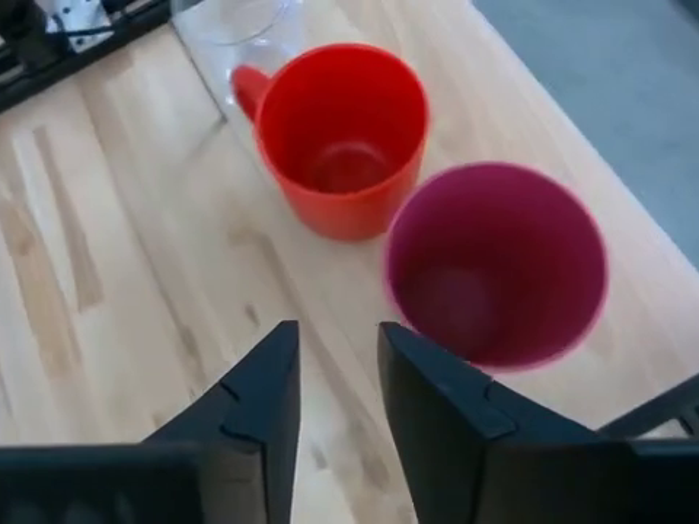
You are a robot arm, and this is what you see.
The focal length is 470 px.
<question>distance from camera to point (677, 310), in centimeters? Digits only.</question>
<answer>29</answer>
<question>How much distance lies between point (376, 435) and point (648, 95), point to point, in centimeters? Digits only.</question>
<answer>138</answer>
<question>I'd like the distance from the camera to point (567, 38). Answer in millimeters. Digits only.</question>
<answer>1428</answer>
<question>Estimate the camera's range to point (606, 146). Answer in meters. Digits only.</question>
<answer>1.34</answer>
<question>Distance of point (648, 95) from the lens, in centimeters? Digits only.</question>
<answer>137</answer>
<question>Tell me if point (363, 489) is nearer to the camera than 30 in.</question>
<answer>Yes</answer>
